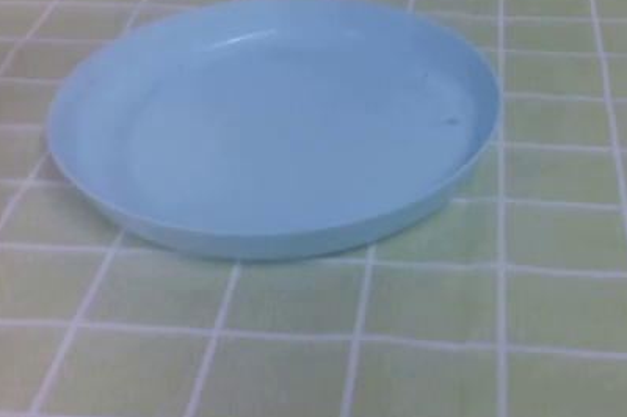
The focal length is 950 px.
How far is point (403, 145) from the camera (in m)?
0.416
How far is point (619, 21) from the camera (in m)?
0.510
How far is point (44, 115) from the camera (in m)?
0.444
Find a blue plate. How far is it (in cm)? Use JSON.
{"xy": [271, 126], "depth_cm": 42.9}
